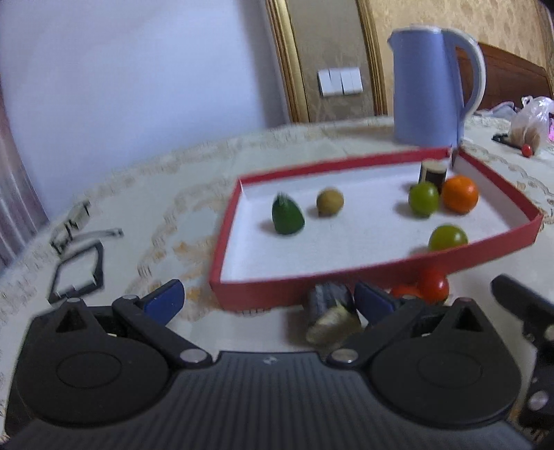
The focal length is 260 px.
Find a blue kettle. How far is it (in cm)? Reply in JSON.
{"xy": [431, 111], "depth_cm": 36.1}
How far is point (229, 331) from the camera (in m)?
0.17
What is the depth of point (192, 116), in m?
0.89
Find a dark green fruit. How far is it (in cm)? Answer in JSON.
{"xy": [287, 216], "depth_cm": 24.7}
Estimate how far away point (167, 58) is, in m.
0.76
